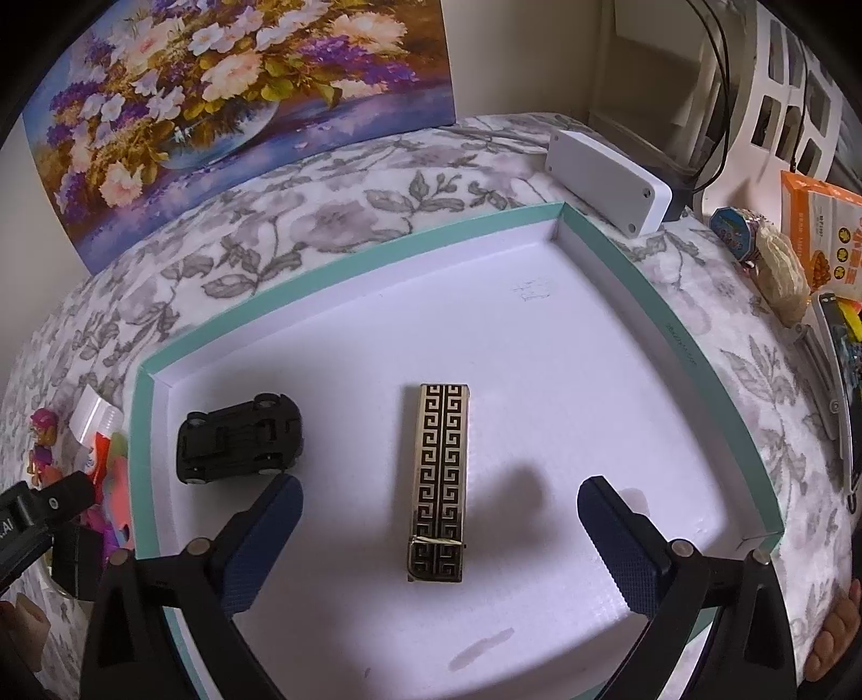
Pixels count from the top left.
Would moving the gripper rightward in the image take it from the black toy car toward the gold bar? yes
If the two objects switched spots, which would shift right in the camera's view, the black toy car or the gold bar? the black toy car
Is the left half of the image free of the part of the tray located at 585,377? yes
